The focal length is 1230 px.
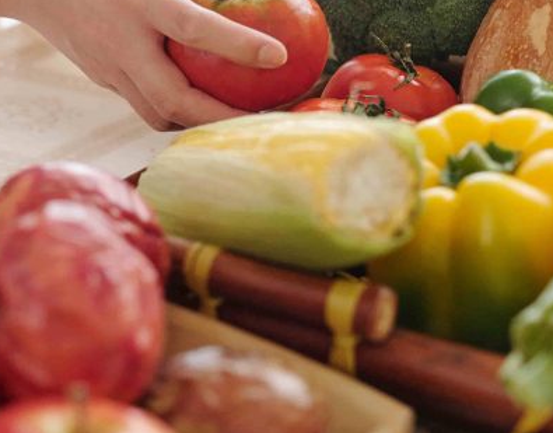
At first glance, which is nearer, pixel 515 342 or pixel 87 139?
pixel 515 342

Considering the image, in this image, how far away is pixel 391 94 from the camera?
3.04 feet

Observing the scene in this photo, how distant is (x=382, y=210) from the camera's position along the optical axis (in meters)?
0.63

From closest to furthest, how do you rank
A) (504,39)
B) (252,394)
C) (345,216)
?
1. (252,394)
2. (345,216)
3. (504,39)

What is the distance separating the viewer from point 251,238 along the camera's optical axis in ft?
2.14

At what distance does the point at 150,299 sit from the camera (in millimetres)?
519

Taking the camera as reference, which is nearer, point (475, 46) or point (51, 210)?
point (51, 210)

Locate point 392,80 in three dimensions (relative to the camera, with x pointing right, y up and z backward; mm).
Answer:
(87, 103, -934)

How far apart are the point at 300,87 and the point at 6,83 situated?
0.37 metres

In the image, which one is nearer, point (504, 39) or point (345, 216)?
point (345, 216)

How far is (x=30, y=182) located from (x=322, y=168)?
0.14 meters

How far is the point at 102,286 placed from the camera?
499mm

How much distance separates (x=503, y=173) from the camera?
0.69 metres

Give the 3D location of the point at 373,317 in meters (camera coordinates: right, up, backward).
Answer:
(0.05, -0.05, -0.60)

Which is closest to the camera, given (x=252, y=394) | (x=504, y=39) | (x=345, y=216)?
(x=252, y=394)

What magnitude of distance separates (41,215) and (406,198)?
0.64ft

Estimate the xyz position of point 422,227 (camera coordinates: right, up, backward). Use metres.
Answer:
(0.08, -0.01, -0.66)

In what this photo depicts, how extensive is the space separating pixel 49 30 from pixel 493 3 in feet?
1.18

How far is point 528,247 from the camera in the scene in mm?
642

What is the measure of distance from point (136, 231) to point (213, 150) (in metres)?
0.10

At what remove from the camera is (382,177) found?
63 centimetres

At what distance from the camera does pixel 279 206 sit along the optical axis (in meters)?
0.62

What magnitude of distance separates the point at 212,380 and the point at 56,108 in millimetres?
671
